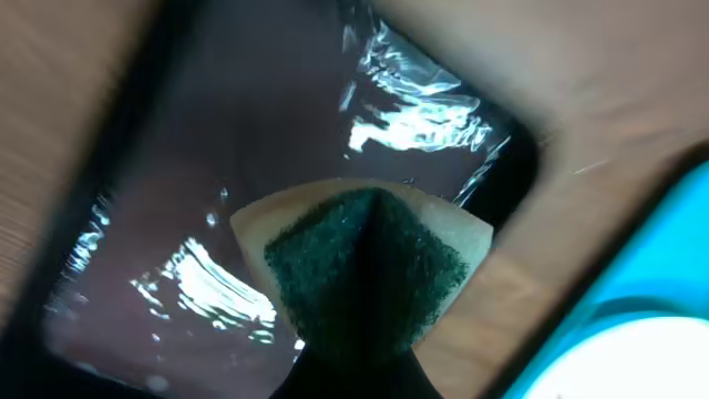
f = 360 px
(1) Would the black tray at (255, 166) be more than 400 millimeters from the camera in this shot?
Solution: no
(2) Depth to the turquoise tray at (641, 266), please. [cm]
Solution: approx. 24.9 centimeters
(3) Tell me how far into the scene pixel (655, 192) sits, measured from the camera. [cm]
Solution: approx. 23.3 centimeters
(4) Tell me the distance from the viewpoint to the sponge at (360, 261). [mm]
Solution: approx. 70 millimeters
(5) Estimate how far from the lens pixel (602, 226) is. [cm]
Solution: approx. 23.7 centimeters
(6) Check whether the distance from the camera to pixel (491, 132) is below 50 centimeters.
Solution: yes
